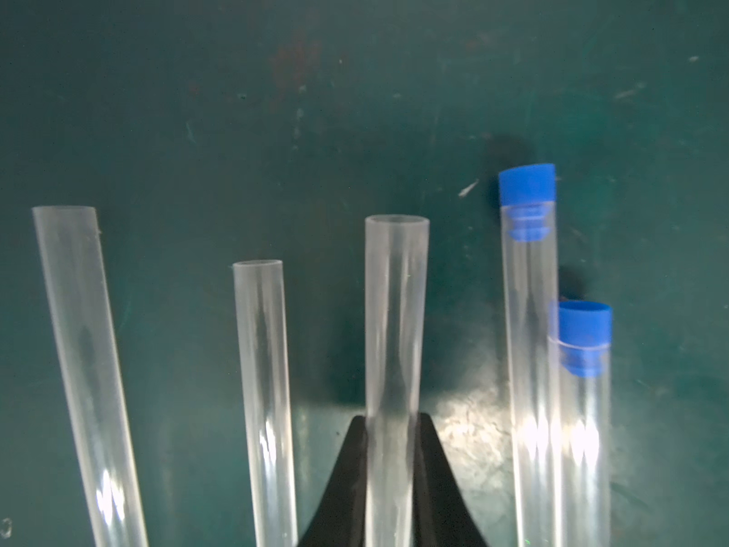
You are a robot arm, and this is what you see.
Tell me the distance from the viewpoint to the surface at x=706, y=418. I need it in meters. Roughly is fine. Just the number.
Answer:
0.09
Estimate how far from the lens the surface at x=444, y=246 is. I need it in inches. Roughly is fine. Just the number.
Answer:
4
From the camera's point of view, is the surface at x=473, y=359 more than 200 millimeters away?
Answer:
no
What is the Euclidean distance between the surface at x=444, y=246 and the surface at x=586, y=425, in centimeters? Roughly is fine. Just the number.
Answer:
7
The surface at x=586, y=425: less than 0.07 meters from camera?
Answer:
no
